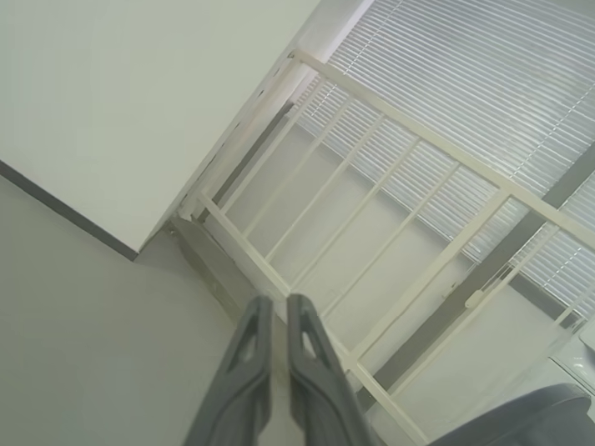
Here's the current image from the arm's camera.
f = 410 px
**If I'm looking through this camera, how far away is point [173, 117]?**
Close to 1.39m.

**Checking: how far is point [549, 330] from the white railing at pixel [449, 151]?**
0.68m or so.

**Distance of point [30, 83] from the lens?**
It's 1.33m away.

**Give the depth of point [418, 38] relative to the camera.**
Point [418, 38] sits about 1.67m away.

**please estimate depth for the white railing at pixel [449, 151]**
Looks like 1.46m.

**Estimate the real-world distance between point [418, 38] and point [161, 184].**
My estimate is 1.14m.

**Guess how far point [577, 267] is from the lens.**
1.28m.

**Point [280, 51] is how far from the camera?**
It's 1.37m away.

